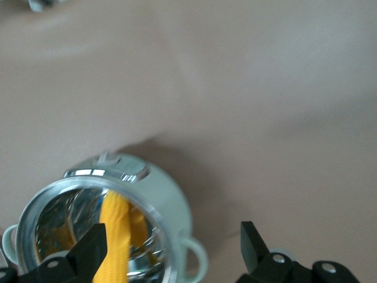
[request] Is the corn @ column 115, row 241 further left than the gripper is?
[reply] yep
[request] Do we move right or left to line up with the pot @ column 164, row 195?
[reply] left
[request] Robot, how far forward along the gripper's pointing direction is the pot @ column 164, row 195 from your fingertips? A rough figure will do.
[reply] ~17 centimeters
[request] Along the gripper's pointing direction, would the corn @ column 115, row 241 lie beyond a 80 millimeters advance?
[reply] yep
